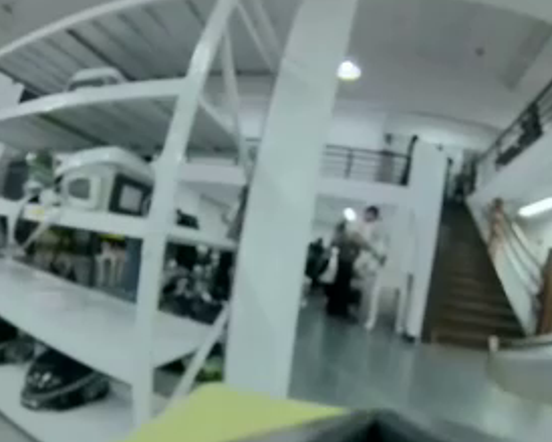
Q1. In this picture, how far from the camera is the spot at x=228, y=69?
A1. roughly 41.2 inches

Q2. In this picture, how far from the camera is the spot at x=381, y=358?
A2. roughly 85.9 inches

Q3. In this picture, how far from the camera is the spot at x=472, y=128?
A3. roughly 243.6 inches

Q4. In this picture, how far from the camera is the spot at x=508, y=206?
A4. roughly 174.7 inches

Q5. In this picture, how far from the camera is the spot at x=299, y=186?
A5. roughly 50.2 inches

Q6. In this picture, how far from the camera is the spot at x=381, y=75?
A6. roughly 258.9 inches

